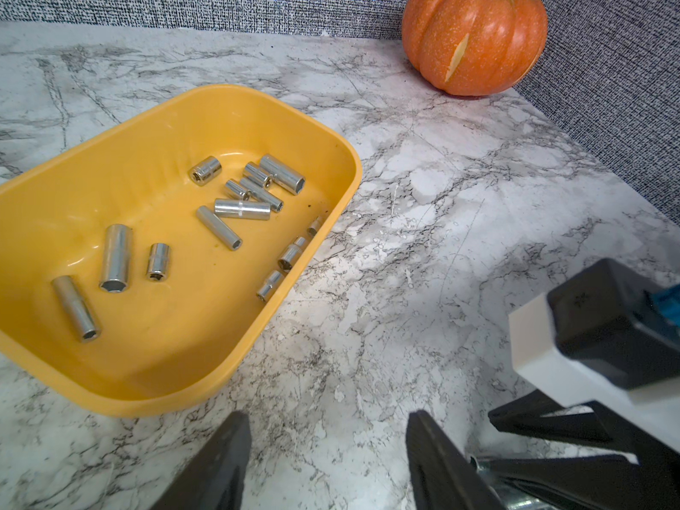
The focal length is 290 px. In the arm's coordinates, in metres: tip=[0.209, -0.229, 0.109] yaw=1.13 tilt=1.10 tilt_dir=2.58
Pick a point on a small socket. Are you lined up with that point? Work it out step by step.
Small socket: at (205, 171)
Where the gripper would land if lowered vertically: (285, 446)
Gap right in the image ≈ -0.089 m
Gap up in the image ≈ 0.193 m
Image right, in the arm's axes = (cos(yaw), sin(yaw)) = (cos(1.13), sin(1.13)) = (0.427, 0.904)
Image up, in the arm's axes = (-sin(yaw), cos(yaw)) = (-0.904, 0.427)
Move = gap right × image right + gap up × image up = -0.089 × (0.427, 0.904) + 0.193 × (-0.904, 0.427) = (-0.212, 0.002) m
New position = tip + move = (0.209, -0.229) + (-0.212, 0.002) = (-0.003, -0.227) m
Distance to move = √((-0.212)² + 0.002²) = 0.212 m
Lined up (within 0.02 m)? 0.212 ≥ 0.02, so no
